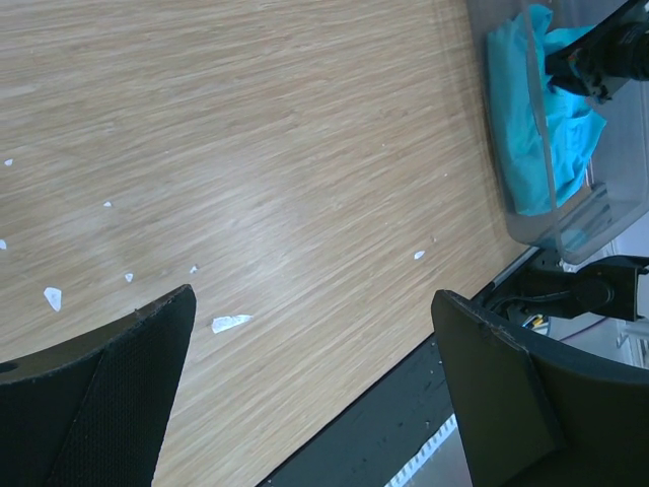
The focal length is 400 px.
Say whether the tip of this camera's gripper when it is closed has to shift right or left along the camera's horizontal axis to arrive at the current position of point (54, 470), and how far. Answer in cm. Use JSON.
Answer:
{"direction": "left", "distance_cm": 4.5}

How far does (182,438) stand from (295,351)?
116 millimetres

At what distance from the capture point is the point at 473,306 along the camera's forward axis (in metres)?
0.120

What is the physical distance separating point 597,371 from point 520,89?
1.622 feet

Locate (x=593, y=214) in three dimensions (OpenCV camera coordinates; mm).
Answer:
(426, -49, 626)

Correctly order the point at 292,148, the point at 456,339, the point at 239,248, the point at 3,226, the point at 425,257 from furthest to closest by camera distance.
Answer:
the point at 425,257 → the point at 292,148 → the point at 239,248 → the point at 3,226 → the point at 456,339

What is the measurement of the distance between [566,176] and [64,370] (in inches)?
24.26

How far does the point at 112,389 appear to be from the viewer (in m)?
0.088

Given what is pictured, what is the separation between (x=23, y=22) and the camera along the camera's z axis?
24.9 cm

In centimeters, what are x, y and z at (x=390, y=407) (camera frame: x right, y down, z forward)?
(7.1, 17.5, 42.9)

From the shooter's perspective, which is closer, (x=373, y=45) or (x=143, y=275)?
(x=143, y=275)

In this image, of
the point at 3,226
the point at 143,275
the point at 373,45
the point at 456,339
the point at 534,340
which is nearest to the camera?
the point at 534,340

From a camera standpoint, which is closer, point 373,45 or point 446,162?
point 373,45

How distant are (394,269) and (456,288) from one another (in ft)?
0.356

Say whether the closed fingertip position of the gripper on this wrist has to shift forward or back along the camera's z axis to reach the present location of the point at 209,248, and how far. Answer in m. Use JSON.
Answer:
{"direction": "forward", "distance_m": 0.170}

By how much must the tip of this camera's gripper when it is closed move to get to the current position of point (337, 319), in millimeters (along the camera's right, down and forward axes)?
(15, 54, 242)

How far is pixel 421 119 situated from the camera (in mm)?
450

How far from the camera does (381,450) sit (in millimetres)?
422

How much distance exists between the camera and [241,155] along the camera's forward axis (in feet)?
1.090

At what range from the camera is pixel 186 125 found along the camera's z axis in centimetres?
30.6

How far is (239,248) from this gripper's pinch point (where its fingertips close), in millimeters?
197

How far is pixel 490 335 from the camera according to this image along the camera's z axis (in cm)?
10.0

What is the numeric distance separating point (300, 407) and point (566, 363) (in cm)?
32.9

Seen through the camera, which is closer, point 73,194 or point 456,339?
point 456,339

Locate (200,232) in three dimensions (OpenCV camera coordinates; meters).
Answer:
(-0.099, -0.010, 0.315)

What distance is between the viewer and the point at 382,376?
0.430 metres

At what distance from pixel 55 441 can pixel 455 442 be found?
51.9cm
